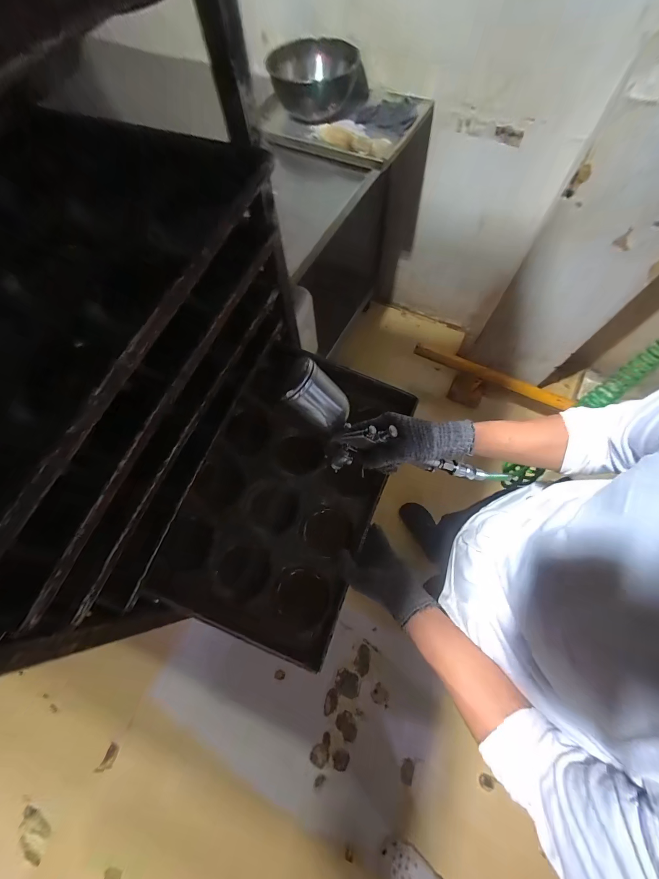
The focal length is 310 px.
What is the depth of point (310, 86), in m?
1.01
